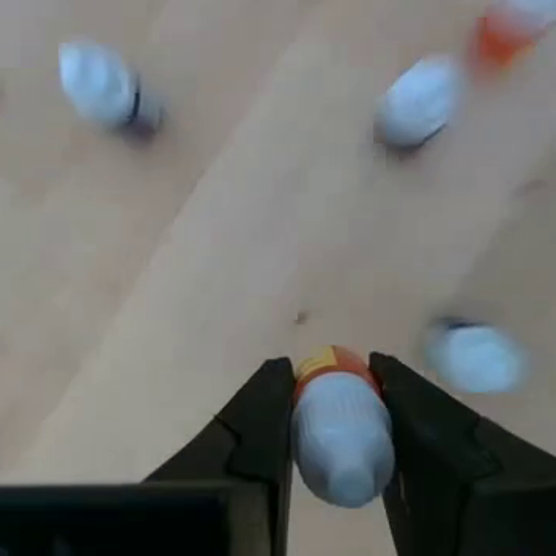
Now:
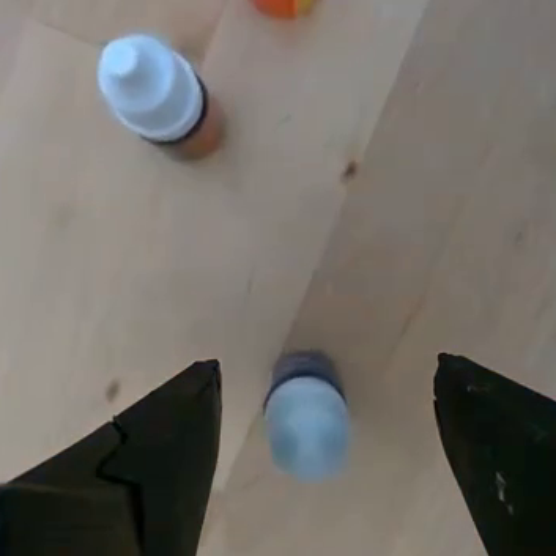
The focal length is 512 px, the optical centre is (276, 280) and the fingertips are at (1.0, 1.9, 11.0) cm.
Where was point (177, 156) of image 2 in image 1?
[392, 148]
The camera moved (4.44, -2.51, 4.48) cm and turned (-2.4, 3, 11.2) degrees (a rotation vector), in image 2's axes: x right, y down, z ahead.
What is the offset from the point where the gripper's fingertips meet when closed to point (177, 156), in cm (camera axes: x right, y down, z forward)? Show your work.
In image 1: (392, 148)
Lens distortion: small
Without the rotation = (392, 148) rotated by (2.4, -3, -11.2) degrees = (336, 109)
Parallax in x = 336 − 177 = 159 px
Pixels from centre = 336 − 276 = 60 px
Depth = (focal length × move right − pixels from centre × move ahead) / parallax = (512 × 4.44 − 60 × 4.48) / 159 = (2273.28 − 268.8) / 159 = 2004.48 / 159 = 12.6 cm
Right of the camera = (x − centre x) × depth / focal length = (177 − 276) × 12.6 / 512 = -2.4 cm
Down from the camera = (y − centre y) × depth / focal length = (156 − 280) × 12.6 / 512 = -3.1 cm
Offset = (right, down, depth) − fingertips = (-2.4, -3.1, 12.6) − (1.0, 1.9, 11.0) = (-3.4, -5.0, 1.6) cm
Between the fingers? no
